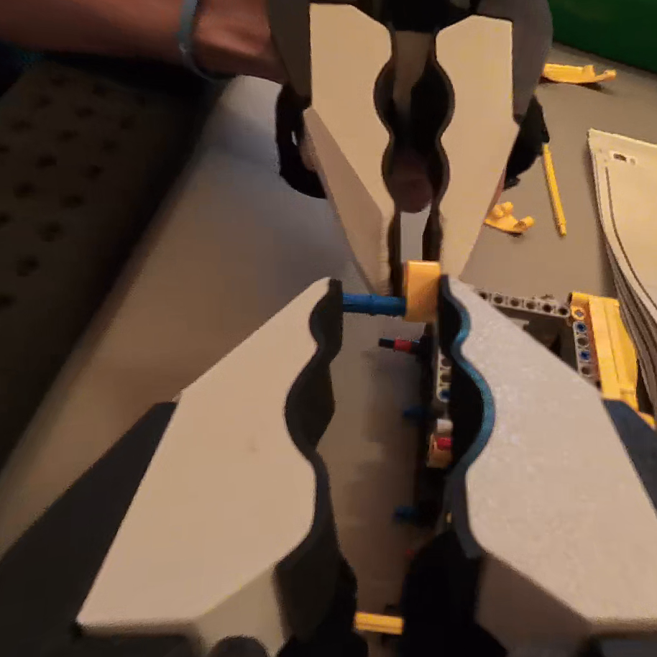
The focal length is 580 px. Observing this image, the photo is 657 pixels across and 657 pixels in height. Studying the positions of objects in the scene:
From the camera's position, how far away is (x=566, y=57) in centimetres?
48.4

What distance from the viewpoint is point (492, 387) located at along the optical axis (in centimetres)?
9.4

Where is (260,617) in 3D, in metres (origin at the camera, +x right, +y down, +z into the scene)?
(-0.007, 0.034, 0.068)

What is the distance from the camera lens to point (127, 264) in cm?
30.7

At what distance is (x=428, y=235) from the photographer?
158 mm

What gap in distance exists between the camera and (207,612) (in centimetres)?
6.5

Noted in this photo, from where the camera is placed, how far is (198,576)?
0.226ft

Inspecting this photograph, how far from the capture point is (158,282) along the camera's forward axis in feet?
0.99

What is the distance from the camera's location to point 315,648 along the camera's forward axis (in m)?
0.21

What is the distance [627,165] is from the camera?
400mm
